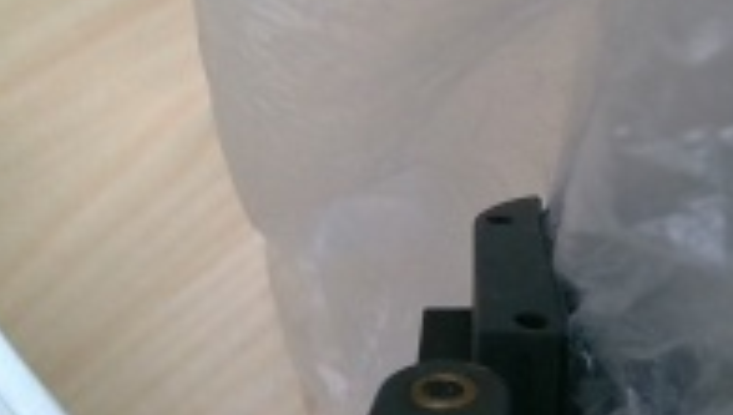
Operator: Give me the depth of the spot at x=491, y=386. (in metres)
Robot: 0.073 metres
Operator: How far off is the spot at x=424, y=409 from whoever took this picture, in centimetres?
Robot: 7.1 centimetres
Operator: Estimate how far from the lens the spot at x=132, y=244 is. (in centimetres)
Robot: 22.9 centimetres
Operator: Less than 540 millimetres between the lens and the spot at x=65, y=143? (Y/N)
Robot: Y
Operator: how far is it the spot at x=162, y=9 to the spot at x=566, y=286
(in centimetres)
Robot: 21.8 centimetres
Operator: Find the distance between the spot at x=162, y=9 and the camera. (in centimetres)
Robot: 27.9 centimetres
